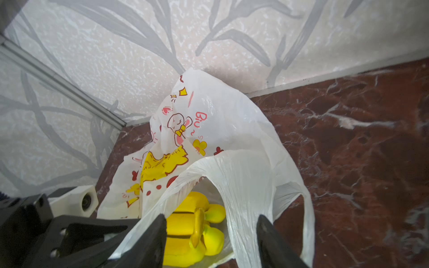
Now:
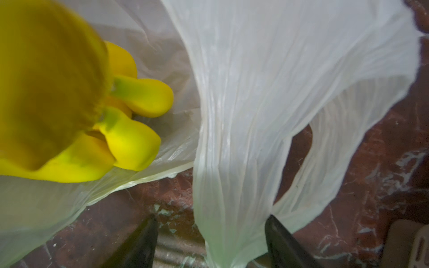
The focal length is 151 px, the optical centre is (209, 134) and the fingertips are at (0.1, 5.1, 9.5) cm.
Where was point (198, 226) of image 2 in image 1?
out of view
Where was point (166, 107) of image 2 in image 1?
[223, 217]
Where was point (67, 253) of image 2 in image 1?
out of view
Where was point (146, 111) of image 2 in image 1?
[215, 221]
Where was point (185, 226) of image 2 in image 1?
out of view
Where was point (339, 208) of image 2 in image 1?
out of view
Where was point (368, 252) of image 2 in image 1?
out of view
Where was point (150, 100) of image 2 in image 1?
[216, 216]
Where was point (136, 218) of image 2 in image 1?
out of view
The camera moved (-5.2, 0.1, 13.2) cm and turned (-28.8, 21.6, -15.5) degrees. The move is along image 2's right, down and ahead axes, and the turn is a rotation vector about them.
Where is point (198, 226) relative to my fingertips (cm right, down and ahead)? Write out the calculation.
Match in image 1: out of view, so can't triangulate
Depth by eye ≈ 14.1 cm
Right of the camera ≈ -1.1 cm
Down from the camera ≈ 8.0 cm
Offset = (right, down, depth) - fingertips = (-1.1, 8.0, 14.1) - (0.1, 5.1, 9.5) = (-1.2, 2.9, 4.6) cm
Would closing now pinch that exact spot? no
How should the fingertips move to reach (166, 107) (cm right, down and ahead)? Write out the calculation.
Match in image 1: (223, 217)
Lens distortion: small, but non-square pixels can throw off triangulation
Depth by eye ≈ 11.8 cm
Right of the camera = (x - centre x) * depth / focal length = (166 - 209) * 11.8 / 151 = -3.4 cm
Down from the camera = (y - centre y) * depth / focal length = (107 - 134) * 11.8 / 151 = -2.1 cm
Offset = (right, down, depth) - fingertips = (-3.4, -2.1, 11.8) - (0.1, 5.1, 9.5) = (-3.5, -7.2, 2.3) cm
Would closing now pinch that exact spot? no
